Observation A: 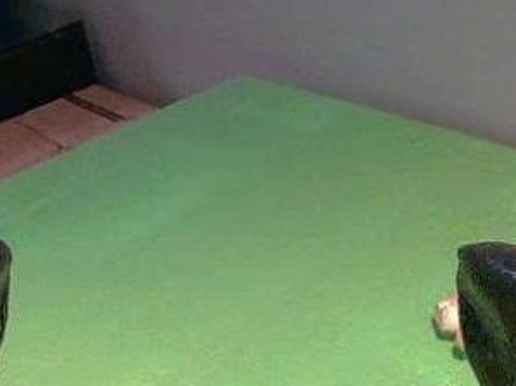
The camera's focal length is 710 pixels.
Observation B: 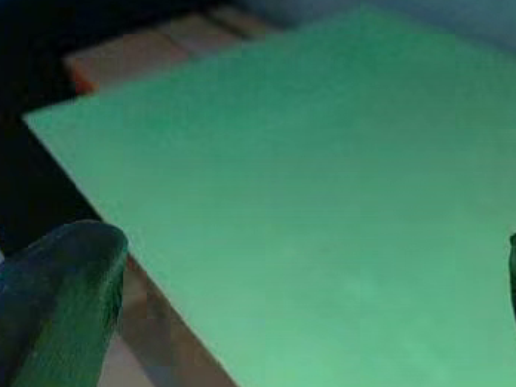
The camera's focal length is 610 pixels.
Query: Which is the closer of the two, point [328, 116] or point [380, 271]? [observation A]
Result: point [380, 271]
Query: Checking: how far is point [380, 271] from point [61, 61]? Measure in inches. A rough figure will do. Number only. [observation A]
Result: 27
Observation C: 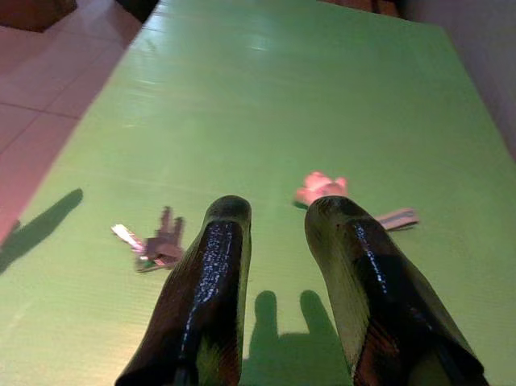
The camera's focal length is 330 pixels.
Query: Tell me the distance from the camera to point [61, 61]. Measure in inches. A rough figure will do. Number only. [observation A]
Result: 39
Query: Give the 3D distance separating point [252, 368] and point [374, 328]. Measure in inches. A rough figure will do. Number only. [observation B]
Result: 3
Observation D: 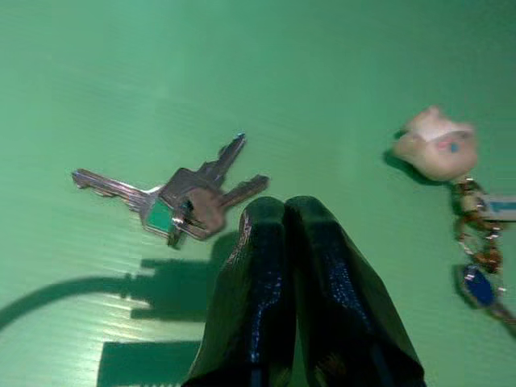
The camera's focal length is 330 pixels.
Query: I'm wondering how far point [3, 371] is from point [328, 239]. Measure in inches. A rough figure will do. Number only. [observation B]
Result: 14
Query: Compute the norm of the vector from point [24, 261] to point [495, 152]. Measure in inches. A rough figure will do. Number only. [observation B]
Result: 18
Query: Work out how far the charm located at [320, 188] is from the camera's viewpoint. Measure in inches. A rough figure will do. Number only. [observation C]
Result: 10
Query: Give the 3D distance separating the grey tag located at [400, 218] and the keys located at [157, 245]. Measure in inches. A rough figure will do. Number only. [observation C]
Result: 7
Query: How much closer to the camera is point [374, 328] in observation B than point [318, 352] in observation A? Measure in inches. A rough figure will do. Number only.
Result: 3
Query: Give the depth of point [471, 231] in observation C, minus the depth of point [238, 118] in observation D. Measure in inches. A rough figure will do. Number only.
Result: 5
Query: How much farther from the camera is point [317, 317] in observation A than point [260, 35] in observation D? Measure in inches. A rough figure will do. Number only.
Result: 10
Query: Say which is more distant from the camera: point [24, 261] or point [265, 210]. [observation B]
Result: point [265, 210]
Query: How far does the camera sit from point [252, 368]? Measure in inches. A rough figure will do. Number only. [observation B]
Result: 13
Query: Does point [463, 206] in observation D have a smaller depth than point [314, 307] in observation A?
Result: Yes
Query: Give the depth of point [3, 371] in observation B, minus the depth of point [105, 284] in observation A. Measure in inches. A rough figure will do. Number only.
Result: -16
